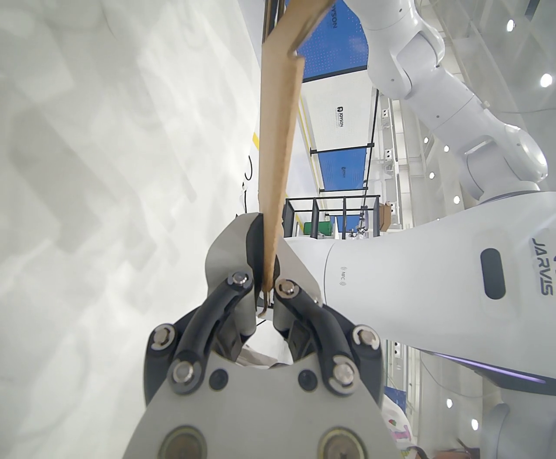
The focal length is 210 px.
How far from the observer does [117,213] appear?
19.2 cm

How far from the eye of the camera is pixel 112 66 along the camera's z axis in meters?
0.178

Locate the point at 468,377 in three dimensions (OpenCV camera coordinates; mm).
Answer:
(3461, 2460, 3214)

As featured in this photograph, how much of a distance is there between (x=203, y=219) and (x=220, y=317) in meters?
0.258

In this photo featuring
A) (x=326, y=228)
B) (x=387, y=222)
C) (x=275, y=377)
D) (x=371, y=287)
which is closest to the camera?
(x=275, y=377)

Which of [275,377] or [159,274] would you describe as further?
[159,274]

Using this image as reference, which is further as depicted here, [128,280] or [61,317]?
[128,280]

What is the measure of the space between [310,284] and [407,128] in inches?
232.64

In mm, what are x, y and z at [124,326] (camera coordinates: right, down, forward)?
(-139, 91, 198)

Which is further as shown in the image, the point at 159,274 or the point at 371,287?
the point at 371,287

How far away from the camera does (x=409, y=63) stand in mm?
341

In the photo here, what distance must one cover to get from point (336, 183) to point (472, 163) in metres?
4.089

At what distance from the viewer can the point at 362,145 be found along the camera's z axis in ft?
11.342

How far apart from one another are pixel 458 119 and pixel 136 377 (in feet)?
2.086

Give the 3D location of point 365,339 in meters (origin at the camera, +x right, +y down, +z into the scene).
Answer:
(0.034, 0.037, 0.070)

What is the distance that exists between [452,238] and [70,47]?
1.674 ft

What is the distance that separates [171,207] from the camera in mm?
257

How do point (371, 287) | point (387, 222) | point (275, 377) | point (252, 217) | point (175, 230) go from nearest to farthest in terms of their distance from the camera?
1. point (275, 377)
2. point (252, 217)
3. point (175, 230)
4. point (371, 287)
5. point (387, 222)

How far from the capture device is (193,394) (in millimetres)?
53

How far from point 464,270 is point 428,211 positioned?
5.263 meters

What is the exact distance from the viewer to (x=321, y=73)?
2.638 metres

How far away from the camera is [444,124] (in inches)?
15.15

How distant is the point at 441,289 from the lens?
30.4cm
